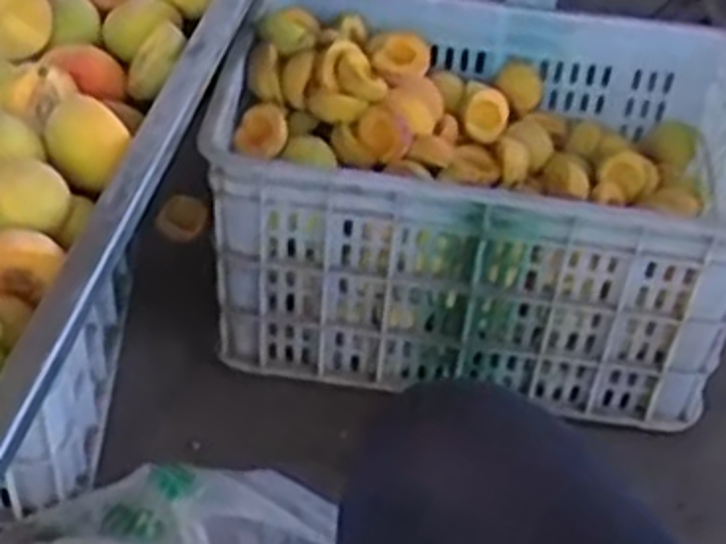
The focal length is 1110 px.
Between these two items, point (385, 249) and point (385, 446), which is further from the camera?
point (385, 249)

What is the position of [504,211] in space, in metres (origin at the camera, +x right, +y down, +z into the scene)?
(0.127, -0.054, 1.004)

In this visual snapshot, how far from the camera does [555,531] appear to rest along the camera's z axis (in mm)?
503

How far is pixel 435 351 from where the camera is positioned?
3.760ft

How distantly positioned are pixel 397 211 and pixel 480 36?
1.279ft

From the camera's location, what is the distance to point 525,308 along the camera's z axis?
108.9 cm

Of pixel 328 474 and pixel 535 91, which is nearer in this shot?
pixel 328 474

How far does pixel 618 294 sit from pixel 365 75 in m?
0.329

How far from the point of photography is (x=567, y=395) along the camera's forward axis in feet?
3.814

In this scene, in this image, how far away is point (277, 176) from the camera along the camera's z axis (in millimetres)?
999

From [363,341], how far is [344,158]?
192 mm

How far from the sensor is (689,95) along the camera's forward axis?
122.3cm

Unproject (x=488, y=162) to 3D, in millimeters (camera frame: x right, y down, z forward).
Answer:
(132, -115, 1175)

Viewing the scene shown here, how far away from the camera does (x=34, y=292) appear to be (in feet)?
2.054

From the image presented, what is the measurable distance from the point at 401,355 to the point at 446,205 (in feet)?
0.690

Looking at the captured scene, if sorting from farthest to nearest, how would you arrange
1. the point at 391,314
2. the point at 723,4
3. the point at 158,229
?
the point at 723,4
the point at 158,229
the point at 391,314

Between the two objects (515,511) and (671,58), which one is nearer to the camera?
(515,511)

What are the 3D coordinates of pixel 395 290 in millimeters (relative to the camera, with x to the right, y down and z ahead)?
(32, 19, 1096)

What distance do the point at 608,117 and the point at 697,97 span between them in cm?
14.2

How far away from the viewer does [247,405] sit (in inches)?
45.99

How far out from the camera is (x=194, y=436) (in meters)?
1.120

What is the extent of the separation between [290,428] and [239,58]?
0.380 m

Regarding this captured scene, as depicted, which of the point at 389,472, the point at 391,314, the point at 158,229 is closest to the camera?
the point at 389,472
